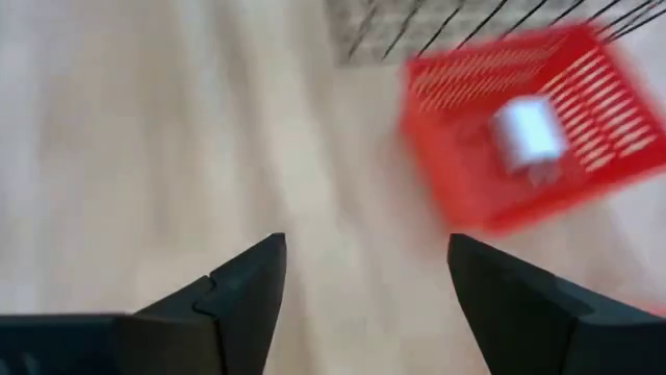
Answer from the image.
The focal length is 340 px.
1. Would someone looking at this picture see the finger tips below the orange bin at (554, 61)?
yes
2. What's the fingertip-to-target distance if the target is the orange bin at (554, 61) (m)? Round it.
0.24
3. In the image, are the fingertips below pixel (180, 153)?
yes
